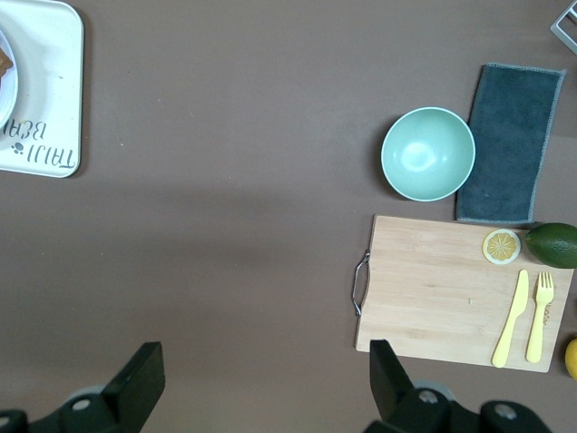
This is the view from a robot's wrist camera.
What distance separates the spot at (96, 243) from the camera? Reply in plain English. Answer: From the viewpoint of this photo, the spot at (96, 243) is 601 mm away.
How far is the spot at (25, 23) from me, looking through this camera? Reply in plain English. Answer: The spot at (25, 23) is at a depth of 547 mm.
How far from the spot at (25, 23) is the spot at (96, 243)? Reply in plain English. Answer: distance from the spot at (96, 243) to the spot at (25, 23) is roughly 361 mm
please estimate depth for the spot at (84, 121)
Reply in plain English. Answer: The depth of the spot at (84, 121) is 568 mm.
What distance separates the spot at (83, 189) from the camera? Reply in plain English. Answer: The camera is separated from the spot at (83, 189) by 586 mm.
